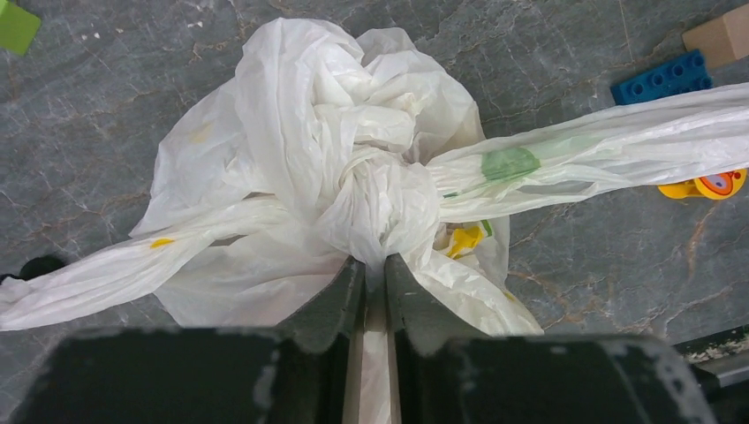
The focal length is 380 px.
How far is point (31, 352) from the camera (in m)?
0.238
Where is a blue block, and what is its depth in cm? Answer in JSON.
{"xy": [679, 77], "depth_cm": 25.8}
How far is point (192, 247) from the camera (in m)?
0.160
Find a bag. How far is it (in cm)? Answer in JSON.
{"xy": [326, 162], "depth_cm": 13.4}
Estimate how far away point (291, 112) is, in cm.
13.3
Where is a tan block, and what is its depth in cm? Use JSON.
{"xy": [719, 37], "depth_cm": 24.8}
